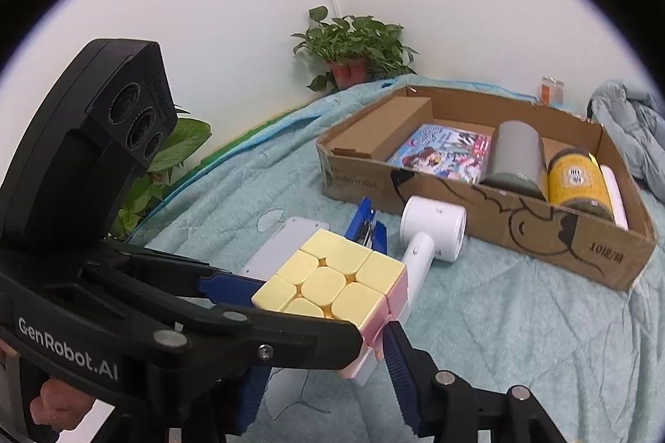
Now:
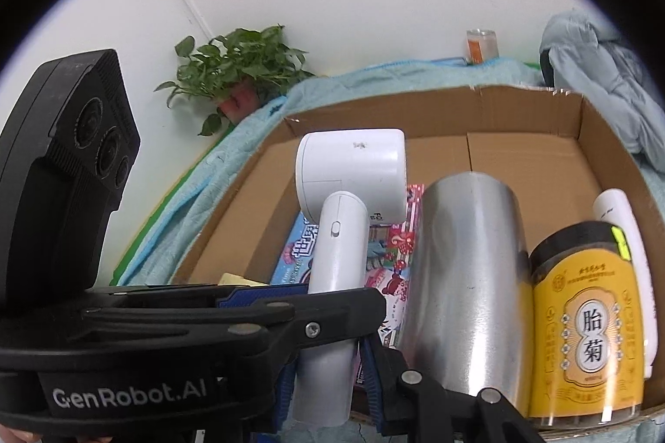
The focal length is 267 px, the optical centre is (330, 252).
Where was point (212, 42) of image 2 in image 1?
[345, 18]
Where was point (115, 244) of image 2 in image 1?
[211, 140]
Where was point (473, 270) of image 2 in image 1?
[517, 144]
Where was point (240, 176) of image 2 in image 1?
[373, 103]
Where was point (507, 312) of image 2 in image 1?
[532, 158]
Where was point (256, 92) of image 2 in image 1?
[365, 71]
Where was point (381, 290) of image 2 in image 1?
[466, 164]
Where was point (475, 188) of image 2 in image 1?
[521, 126]
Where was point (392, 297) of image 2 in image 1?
[472, 168]
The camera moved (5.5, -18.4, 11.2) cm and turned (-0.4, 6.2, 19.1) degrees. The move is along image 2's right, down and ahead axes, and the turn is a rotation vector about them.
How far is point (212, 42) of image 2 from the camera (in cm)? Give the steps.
Same point in image 1: (345, 18)
Lens distortion: too large to triangulate
Estimated depth ≈ 56.0 cm
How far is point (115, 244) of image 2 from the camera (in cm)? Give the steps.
Same point in image 1: (211, 140)
Lens distortion: too large to triangulate
Estimated depth ≈ 56.8 cm
